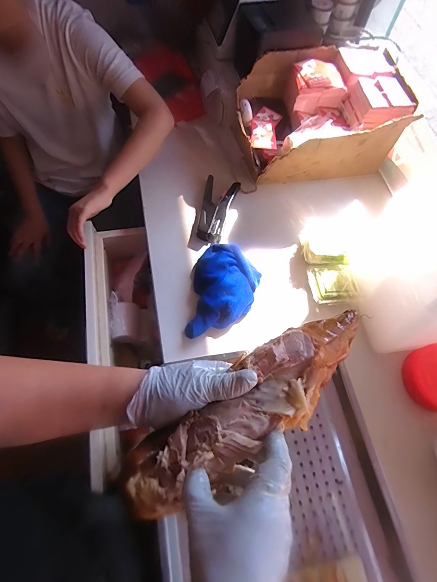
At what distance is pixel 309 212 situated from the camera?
0.763 meters

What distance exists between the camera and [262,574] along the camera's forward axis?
22.8 cm

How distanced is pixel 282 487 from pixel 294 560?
0.300 m

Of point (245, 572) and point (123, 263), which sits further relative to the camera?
point (123, 263)

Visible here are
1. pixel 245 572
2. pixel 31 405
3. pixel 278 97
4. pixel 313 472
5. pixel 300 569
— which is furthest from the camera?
pixel 278 97

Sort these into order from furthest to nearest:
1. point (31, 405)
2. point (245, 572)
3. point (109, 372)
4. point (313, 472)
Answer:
point (313, 472) > point (109, 372) > point (31, 405) > point (245, 572)

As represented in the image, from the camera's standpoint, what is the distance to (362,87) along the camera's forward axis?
0.679m

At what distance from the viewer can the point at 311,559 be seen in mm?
447

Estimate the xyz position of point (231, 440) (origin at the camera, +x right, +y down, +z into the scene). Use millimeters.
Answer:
(12, 135, 285)

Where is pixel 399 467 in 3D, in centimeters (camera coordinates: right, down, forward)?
(33.2, 32.4, 57.6)

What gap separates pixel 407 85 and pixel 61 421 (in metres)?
0.872

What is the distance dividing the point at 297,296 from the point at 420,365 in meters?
0.256

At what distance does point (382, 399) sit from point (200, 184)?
641 millimetres

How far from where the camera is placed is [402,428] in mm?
601

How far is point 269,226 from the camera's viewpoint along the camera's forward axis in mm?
762

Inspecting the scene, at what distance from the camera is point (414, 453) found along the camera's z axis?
0.567 meters

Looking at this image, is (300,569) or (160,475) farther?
(300,569)

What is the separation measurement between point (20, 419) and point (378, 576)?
1.669 ft

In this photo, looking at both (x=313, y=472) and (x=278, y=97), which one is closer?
(x=313, y=472)

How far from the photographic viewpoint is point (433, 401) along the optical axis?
1.860 feet

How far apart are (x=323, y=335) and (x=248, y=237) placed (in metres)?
0.459

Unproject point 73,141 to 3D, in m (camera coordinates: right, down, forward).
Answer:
(-0.475, -0.489, 1.030)

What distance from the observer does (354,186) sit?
29.63 inches
